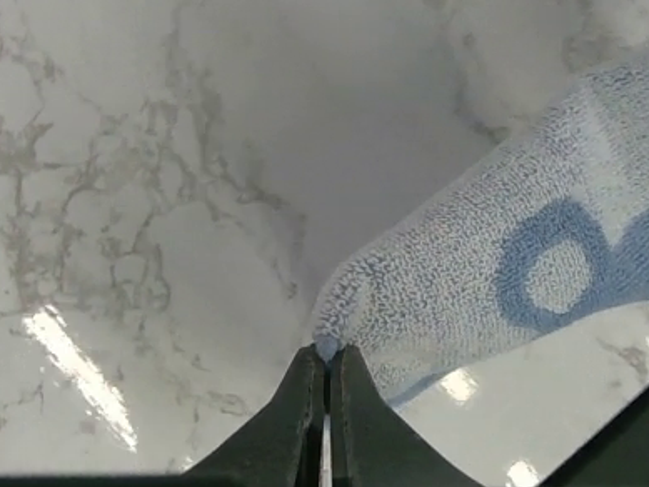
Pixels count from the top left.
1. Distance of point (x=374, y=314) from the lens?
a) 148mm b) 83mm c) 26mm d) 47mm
a
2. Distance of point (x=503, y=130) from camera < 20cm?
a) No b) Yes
a
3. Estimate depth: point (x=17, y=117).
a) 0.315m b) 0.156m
a
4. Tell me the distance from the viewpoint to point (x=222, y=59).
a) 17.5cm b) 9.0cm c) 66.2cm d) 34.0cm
d
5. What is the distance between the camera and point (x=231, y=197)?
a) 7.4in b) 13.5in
b
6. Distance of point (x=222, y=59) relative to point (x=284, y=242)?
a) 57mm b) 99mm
b
